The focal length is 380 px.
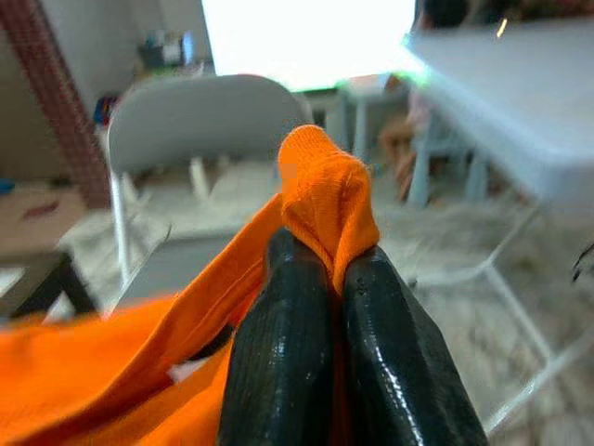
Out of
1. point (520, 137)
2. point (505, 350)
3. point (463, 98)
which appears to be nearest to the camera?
point (520, 137)

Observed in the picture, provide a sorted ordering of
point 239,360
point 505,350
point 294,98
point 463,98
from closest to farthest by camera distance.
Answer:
point 239,360 < point 463,98 < point 294,98 < point 505,350

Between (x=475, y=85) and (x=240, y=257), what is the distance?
54.8cm

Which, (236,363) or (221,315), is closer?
(236,363)

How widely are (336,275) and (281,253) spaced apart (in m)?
0.012

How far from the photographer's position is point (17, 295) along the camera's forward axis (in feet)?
2.344

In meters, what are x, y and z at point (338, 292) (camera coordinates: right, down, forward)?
(0.008, 0.013, 0.072)

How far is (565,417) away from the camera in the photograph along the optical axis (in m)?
0.852

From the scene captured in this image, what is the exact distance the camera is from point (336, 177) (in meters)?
0.074

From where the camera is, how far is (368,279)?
0.067 metres

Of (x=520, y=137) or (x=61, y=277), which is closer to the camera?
(x=520, y=137)

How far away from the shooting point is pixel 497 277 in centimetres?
102.7

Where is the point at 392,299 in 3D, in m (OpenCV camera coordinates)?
(0.016, 0.013, 0.064)

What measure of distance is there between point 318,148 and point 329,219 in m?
0.020

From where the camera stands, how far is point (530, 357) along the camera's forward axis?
0.972 m

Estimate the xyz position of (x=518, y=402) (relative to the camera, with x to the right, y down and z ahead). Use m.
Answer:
(0.480, 0.393, 0.809)

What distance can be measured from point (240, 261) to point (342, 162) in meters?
0.046

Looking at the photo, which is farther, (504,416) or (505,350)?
(505,350)

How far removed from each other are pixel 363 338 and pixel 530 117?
0.441m

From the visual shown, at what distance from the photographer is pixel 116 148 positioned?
0.781m

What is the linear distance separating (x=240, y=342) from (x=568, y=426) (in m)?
1.086

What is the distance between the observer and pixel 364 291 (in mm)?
66

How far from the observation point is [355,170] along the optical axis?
75 millimetres
